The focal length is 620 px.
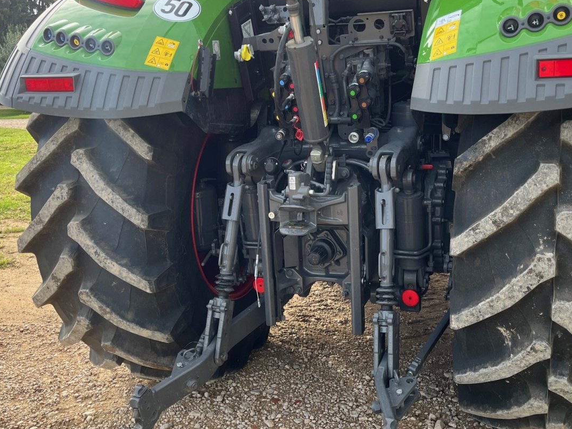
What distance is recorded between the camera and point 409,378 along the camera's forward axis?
2.18 meters

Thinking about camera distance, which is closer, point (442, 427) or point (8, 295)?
point (442, 427)

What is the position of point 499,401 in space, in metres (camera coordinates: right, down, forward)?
(0.74, 0.65, 2.13)

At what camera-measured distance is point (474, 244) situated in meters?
1.95

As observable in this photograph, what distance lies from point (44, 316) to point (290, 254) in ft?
7.70

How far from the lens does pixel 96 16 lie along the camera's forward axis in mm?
2422

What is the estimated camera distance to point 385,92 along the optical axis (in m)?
2.63

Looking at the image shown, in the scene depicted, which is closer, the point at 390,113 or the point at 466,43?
the point at 466,43

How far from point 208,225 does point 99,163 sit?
544 mm

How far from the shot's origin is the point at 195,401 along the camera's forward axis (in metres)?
2.90

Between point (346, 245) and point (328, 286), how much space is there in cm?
192

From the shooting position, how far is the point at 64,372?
11.0ft

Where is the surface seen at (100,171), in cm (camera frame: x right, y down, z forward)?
(-70, -16, 238)

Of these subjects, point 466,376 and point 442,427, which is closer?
point 466,376

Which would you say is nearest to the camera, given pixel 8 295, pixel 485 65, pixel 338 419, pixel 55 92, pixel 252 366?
pixel 485 65

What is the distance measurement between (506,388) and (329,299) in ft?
6.75

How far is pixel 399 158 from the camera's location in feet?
7.36

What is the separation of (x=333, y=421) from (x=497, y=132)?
1461 millimetres

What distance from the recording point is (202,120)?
241 cm

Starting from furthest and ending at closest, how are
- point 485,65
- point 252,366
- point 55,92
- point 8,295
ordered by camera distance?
point 8,295 → point 252,366 → point 55,92 → point 485,65

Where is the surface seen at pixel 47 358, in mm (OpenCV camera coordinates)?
(-1341, 809, 3568)

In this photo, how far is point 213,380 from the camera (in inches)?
121

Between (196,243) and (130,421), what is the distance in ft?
2.86
